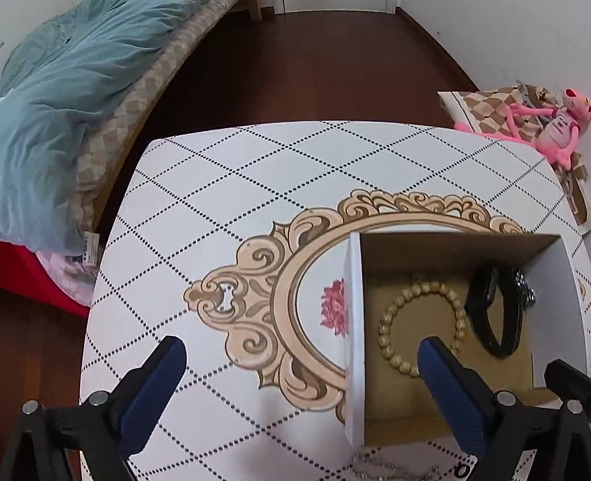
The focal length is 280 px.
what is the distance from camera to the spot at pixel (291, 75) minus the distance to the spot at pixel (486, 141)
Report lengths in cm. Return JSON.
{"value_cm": 87.2}
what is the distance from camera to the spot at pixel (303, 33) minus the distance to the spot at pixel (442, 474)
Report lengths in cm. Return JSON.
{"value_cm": 129.3}
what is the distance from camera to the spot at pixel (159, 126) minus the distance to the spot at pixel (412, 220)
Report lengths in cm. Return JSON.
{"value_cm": 81.5}
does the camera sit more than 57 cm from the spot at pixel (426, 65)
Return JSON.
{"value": true}
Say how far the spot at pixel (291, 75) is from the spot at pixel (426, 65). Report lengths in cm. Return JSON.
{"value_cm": 73.2}
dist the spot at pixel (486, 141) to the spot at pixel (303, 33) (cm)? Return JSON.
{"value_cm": 164.7}
